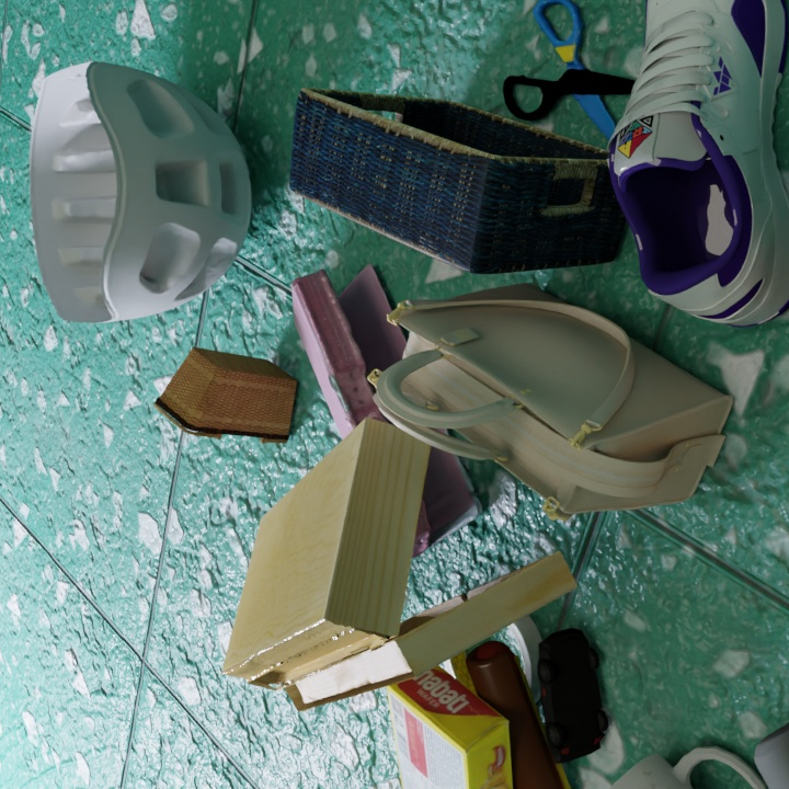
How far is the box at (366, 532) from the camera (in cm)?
67.0
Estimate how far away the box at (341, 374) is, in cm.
81.1
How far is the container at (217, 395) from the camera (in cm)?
89.0
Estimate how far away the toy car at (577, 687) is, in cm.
71.2
